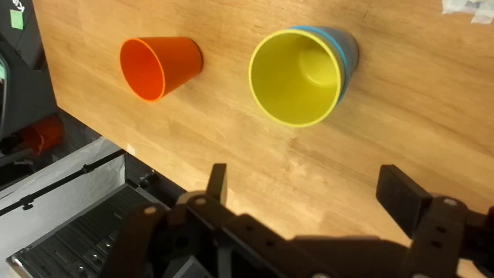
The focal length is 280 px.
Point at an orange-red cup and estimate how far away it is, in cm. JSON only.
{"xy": [160, 60], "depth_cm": 32.4}
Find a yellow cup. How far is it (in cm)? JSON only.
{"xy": [295, 68], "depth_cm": 30.0}
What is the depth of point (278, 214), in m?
0.45
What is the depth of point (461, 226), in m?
0.09
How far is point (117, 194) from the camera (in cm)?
175.6
